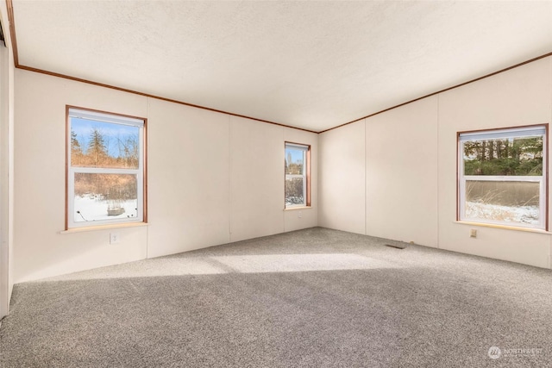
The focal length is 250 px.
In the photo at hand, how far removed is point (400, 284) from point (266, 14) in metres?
2.94

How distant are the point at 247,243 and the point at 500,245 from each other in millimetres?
3798

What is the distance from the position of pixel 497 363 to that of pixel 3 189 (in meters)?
3.69

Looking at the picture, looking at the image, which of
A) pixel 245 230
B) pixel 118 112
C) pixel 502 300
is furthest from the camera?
pixel 245 230

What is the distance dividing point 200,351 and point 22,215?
2622mm

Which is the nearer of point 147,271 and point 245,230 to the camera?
point 147,271

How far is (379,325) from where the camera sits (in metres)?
1.95

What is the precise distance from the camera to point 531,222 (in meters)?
3.49

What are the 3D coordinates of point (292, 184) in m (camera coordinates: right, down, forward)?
(0.39, 0.02, 5.84)

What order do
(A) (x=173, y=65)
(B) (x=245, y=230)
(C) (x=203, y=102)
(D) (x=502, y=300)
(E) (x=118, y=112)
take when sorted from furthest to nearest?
(B) (x=245, y=230), (C) (x=203, y=102), (E) (x=118, y=112), (A) (x=173, y=65), (D) (x=502, y=300)

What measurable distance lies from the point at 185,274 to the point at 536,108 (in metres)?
4.96

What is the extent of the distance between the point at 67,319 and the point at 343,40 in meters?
3.52

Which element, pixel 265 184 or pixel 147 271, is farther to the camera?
pixel 265 184

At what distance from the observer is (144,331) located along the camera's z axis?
1.87 metres

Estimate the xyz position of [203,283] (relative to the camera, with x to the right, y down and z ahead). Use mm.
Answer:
(-784, 1080, 2775)

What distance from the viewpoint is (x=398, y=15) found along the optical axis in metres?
2.29

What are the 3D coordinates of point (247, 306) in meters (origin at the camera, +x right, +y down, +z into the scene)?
(-0.25, 1.08, 2.25)

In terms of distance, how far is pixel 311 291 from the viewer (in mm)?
2553

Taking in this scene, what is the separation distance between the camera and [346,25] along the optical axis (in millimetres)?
2375

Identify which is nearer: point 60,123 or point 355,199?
point 60,123

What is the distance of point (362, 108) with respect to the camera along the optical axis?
4691 mm

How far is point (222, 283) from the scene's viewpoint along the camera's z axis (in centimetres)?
275

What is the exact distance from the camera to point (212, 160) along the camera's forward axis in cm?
433
